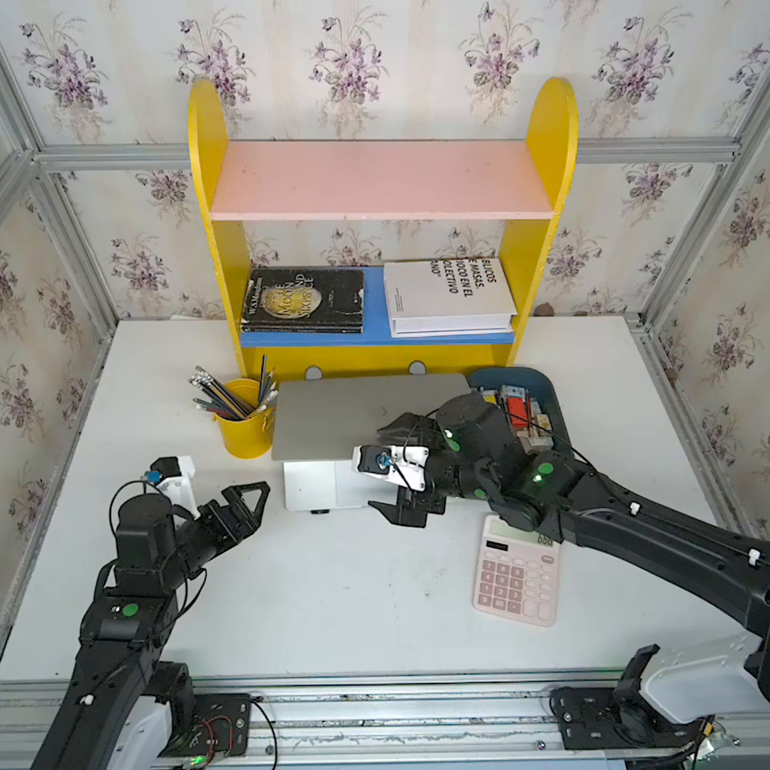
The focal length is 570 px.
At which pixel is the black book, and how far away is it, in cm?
(330, 301), 103.6 cm
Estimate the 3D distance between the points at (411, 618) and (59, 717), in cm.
48.3
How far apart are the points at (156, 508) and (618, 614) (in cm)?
67.2
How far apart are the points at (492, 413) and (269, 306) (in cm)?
55.9
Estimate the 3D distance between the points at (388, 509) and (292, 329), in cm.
40.7
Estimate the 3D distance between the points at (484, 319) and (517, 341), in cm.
7.0
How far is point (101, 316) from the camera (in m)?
1.22
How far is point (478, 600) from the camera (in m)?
0.84
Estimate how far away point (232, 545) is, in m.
0.71
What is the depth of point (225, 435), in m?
1.00
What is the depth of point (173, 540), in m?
0.64
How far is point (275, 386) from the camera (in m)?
0.93
